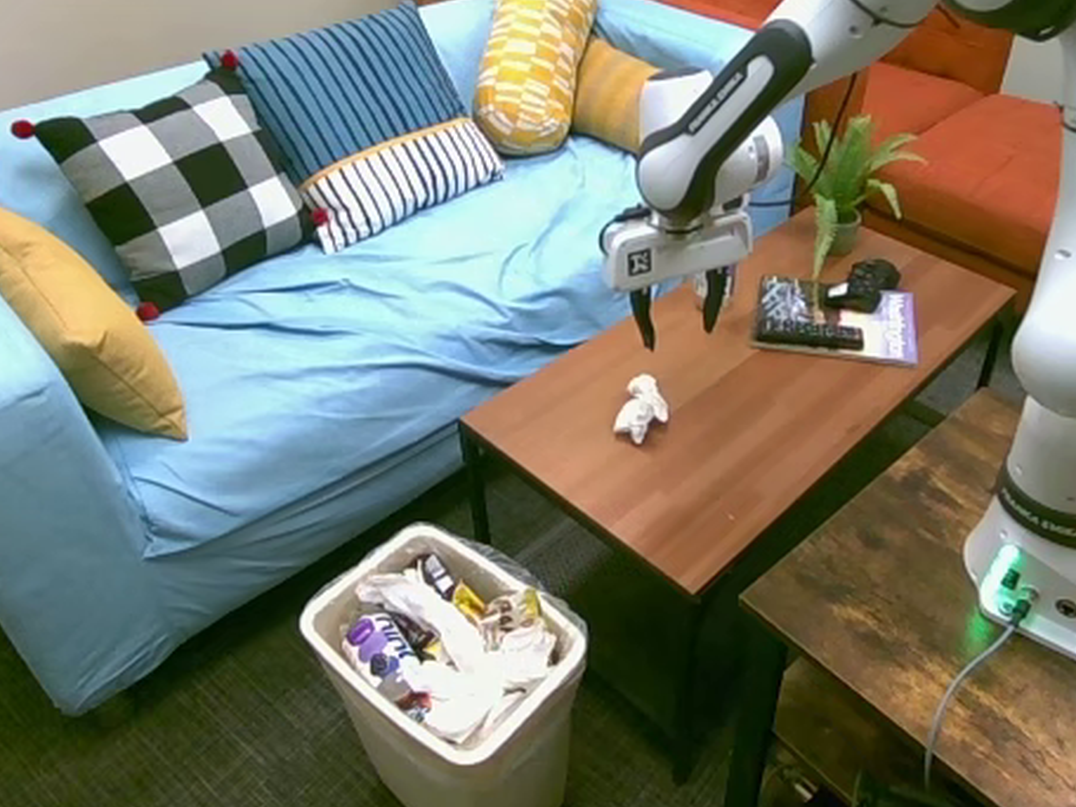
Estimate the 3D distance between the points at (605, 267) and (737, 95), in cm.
32.5
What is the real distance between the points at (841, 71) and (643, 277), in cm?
37.8
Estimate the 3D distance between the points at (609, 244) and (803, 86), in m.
0.341
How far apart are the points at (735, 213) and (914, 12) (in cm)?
39.1
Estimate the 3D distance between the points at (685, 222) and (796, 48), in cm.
22.4
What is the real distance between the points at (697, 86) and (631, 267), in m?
0.229
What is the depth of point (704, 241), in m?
1.170
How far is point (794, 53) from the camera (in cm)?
84.4
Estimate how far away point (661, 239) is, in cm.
113.7
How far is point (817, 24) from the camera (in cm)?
83.8
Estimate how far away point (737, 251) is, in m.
1.197
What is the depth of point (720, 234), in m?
1.178
